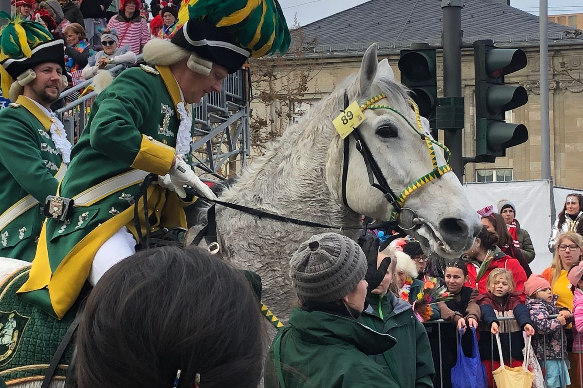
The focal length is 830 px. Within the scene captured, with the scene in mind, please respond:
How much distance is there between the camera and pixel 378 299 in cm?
462

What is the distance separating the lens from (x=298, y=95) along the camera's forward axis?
87.6ft

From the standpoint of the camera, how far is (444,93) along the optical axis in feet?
23.9

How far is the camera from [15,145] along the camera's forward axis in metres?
4.07

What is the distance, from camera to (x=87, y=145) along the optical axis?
3.62 metres

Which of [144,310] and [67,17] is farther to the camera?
[67,17]

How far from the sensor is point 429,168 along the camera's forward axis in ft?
12.4

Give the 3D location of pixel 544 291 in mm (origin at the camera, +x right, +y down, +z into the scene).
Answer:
(2167, 839, 7094)

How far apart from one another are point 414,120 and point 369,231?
63cm

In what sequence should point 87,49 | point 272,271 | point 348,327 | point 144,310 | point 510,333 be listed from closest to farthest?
point 144,310 < point 348,327 < point 272,271 < point 510,333 < point 87,49

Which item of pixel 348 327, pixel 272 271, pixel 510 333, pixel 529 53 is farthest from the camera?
pixel 529 53

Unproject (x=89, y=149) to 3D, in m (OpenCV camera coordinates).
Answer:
(-0.88, -0.19, 3.59)

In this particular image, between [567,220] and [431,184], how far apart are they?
21.0 feet

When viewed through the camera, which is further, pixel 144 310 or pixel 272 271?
pixel 272 271

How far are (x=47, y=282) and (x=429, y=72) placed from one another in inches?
183

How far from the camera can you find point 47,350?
3.28 metres

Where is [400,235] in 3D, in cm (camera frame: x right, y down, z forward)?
(55, 21, 417)

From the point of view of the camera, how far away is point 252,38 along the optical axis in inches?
152

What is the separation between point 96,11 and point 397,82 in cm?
987

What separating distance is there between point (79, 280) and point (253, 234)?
2.62 feet

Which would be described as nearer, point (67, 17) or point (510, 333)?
point (510, 333)

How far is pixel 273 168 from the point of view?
12.8 ft

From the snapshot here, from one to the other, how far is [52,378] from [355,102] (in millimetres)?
1826
